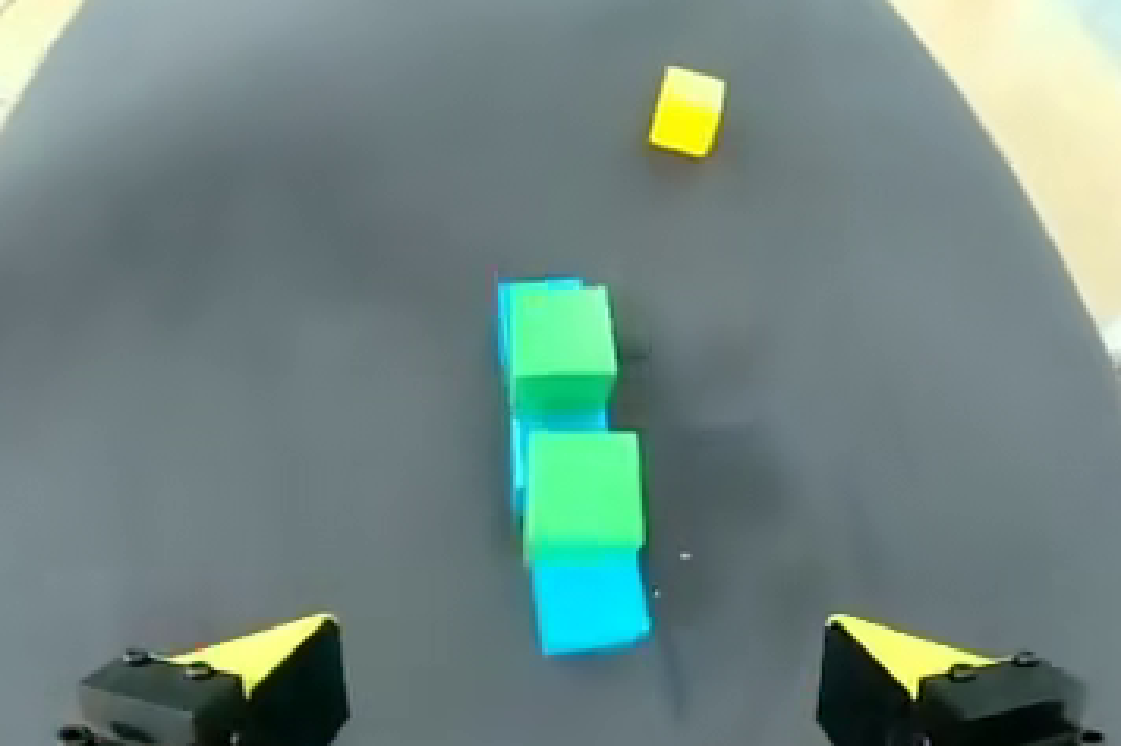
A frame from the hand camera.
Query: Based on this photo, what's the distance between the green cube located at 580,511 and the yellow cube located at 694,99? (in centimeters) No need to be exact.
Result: Best guess: 22cm.
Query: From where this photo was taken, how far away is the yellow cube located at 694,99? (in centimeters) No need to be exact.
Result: 30cm.
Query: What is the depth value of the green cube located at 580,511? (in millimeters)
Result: Somewhere near 168mm.
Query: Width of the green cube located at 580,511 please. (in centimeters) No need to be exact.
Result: Approximately 3cm.
